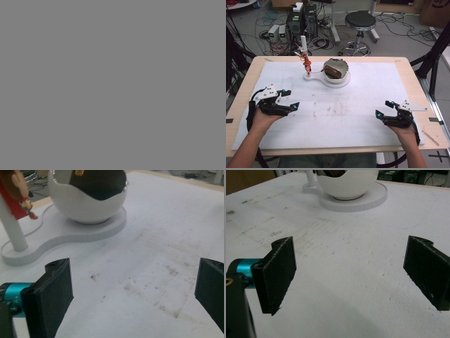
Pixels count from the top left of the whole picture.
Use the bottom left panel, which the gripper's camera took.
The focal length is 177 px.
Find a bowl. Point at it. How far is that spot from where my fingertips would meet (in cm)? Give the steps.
Where the fingertips would meet: at (133, 279), depth ≈ 11.4 cm
Bowl: at (86, 204), depth ≈ 27.4 cm
Ahead = object depth - fingertip depth = 27.4 - 11.4 = 16.0 cm
Right of the fingertips ≈ -6.0 cm
Down from the fingertips ≈ -10.6 cm
Total distance = √(ahead² + right² + down²) = √(16.0² + (-6.0)² + (-10.6)²) = 20.1 cm
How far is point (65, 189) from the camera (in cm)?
26.2
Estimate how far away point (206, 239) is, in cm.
33.1
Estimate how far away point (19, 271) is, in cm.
25.0
